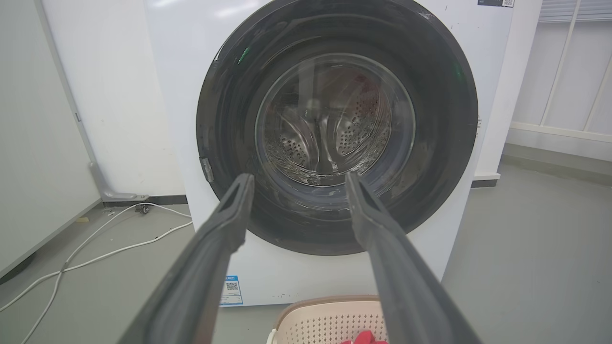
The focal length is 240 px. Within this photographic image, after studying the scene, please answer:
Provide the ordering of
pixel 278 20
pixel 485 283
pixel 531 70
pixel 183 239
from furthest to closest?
pixel 531 70 > pixel 183 239 > pixel 485 283 > pixel 278 20

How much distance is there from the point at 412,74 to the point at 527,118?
1677mm

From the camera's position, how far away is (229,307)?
64.9cm

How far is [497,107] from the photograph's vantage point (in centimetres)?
105.5

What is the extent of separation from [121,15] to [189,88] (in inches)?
30.30

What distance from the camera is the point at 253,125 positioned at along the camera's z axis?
0.437 m

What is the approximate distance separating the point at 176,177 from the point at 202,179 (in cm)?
75.7

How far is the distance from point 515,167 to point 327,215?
1.522m

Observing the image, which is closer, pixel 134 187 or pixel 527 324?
pixel 527 324

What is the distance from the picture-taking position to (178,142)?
1.415ft

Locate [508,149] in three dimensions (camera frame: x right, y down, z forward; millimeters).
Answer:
(1462, -113, 1619)

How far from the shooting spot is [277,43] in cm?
35.3

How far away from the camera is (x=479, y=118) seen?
43.9 centimetres

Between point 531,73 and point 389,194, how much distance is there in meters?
1.581

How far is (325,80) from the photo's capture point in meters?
0.425

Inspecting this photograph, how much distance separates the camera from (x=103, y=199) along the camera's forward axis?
3.603 feet

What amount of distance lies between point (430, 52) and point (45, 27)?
1.287 m

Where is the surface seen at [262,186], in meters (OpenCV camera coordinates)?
(-0.081, 0.042, 0.469)

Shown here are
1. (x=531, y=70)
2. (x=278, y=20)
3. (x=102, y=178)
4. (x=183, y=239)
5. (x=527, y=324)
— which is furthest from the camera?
(x=531, y=70)

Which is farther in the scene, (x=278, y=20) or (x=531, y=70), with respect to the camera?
(x=531, y=70)

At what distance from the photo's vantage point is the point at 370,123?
48.4cm

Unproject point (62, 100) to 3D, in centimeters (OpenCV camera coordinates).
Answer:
(-96.6, -26.2, 90.0)
